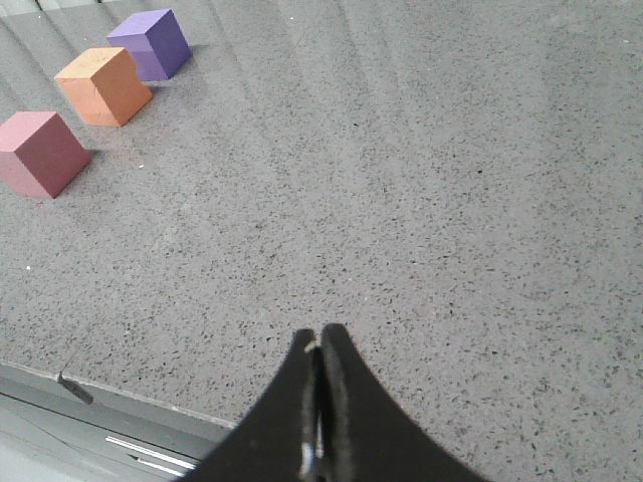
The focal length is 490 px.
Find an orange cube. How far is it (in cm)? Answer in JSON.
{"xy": [98, 82], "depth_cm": 51.7}
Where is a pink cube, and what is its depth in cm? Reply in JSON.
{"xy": [43, 156], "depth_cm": 46.7}
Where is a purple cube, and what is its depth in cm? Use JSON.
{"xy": [153, 37], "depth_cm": 57.4}
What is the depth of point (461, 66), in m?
0.457
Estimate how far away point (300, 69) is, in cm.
53.4
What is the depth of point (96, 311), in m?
0.362
